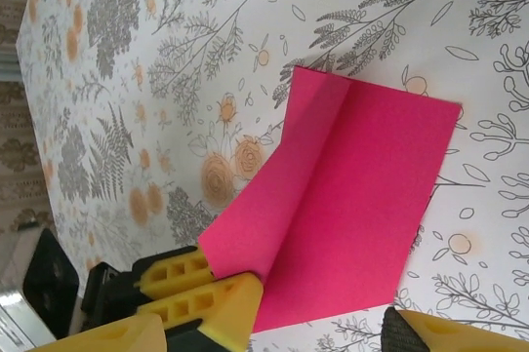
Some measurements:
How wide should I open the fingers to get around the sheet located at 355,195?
Approx. 8.0 centimetres.
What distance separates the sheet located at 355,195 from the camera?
Approx. 18.5 centimetres.
